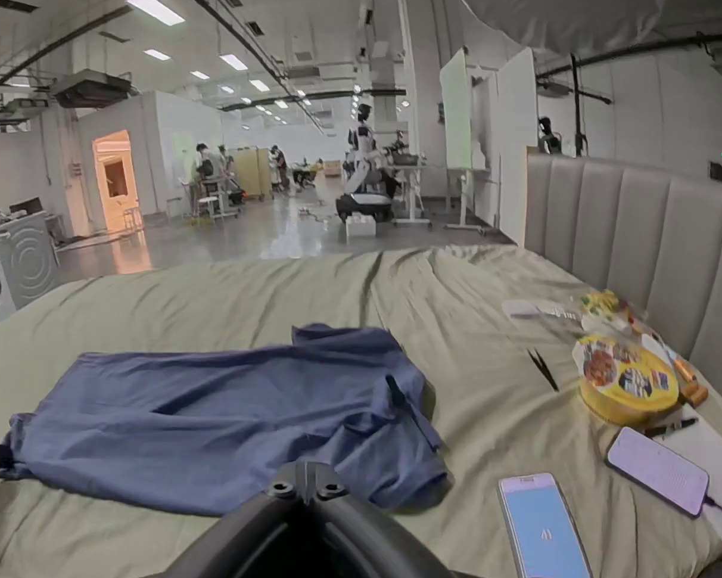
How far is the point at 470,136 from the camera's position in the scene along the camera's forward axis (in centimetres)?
352.5

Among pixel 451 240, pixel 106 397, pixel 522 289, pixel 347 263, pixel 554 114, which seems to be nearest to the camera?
pixel 106 397

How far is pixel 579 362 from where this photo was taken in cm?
43.0

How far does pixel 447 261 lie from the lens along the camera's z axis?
103.1cm

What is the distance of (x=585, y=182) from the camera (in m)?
0.796

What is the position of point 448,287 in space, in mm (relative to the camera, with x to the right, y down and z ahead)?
(221, -6, 837)

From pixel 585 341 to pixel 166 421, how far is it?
649 millimetres

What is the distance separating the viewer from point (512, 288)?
0.816 m

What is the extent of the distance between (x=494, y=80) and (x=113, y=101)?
290.37 inches

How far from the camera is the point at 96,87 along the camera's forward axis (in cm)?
456.0

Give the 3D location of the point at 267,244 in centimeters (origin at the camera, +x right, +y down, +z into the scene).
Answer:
(-104.2, -52.2, 371.0)

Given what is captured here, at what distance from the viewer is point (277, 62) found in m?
6.716

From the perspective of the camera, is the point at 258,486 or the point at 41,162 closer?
the point at 258,486

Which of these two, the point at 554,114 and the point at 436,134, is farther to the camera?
the point at 554,114

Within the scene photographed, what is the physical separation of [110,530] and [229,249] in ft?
11.956

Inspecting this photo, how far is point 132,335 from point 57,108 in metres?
8.419

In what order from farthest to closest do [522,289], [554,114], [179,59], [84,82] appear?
[554,114] > [179,59] > [84,82] > [522,289]

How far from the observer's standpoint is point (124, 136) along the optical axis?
574.7cm

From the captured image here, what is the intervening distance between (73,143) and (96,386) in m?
8.611

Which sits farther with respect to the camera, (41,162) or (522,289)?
(41,162)

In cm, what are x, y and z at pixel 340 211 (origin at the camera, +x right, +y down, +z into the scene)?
(-24.7, -100.3, 429.4)

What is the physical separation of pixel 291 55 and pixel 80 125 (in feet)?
17.183

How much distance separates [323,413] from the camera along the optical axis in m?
0.416
